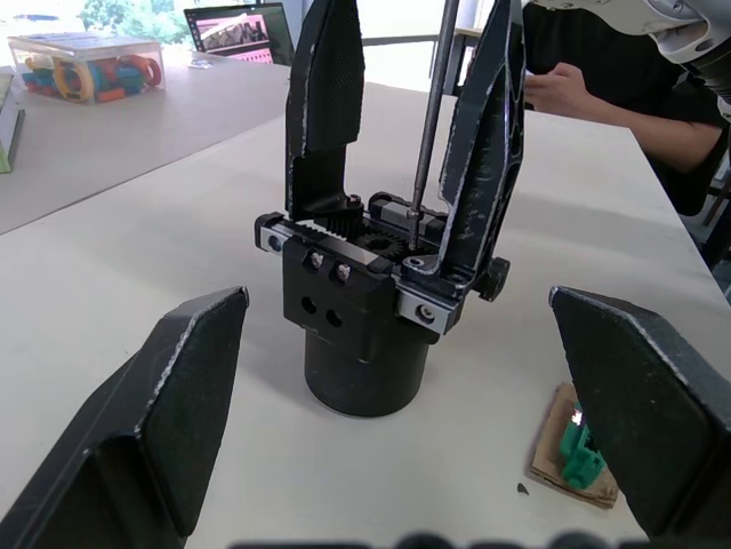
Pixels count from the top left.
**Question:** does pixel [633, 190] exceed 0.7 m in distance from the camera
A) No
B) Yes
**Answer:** A) No

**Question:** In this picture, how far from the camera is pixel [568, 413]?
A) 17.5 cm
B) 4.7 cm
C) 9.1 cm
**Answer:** A) 17.5 cm

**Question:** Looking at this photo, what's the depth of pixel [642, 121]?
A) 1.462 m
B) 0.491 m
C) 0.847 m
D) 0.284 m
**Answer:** C) 0.847 m

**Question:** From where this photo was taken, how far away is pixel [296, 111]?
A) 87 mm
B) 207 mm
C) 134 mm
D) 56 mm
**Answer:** C) 134 mm

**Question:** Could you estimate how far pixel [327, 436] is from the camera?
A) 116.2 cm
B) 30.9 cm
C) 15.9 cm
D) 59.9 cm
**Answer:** C) 15.9 cm

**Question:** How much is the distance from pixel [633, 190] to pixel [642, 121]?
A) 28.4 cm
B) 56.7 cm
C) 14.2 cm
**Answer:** B) 56.7 cm

